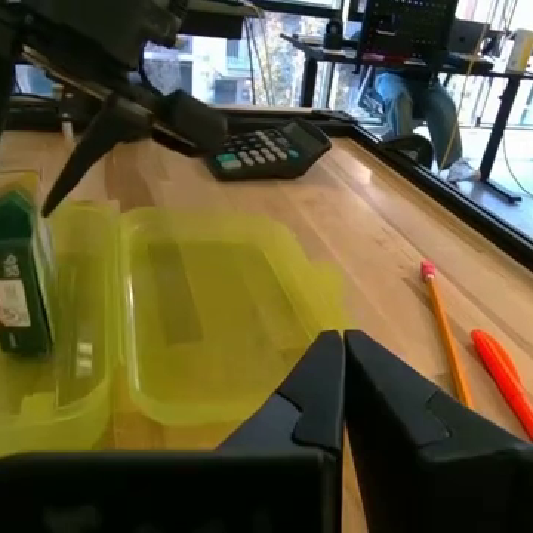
Q1. what sideways move puts the gripper in line with the yellow-green crayon box located at (x=14, y=274)?
(A) left 6 inches
(B) right 6 inches
A1. A

Q2. Along the direction of approach, how far does the yellow-green crayon box located at (x=14, y=274) lie ahead of the tips?
(A) 7 inches
(B) 5 inches
A2. B

